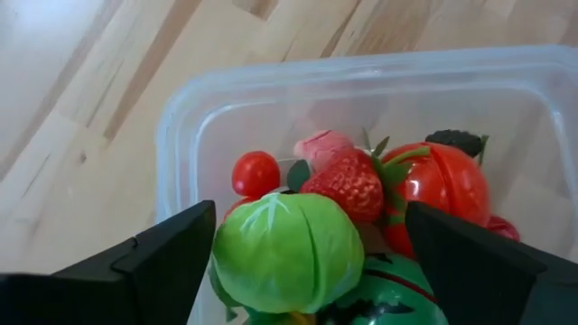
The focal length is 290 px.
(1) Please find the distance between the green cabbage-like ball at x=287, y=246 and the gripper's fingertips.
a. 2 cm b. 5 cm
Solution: a
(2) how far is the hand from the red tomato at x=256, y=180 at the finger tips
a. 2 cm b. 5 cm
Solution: b
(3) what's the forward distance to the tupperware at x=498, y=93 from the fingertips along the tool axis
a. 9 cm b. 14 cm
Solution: a
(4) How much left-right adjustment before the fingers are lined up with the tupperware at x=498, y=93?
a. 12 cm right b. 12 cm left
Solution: a
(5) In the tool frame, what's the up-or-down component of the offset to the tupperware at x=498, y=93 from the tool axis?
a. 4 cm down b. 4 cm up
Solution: b
